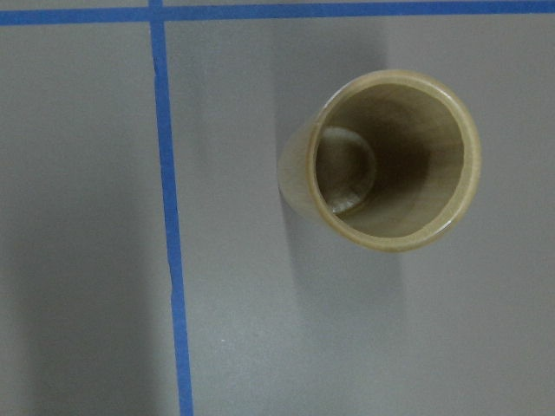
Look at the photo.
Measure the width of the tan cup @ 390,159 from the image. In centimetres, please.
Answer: Approximately 8.3 cm.
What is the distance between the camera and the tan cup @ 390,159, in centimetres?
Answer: Approximately 28.0 cm.
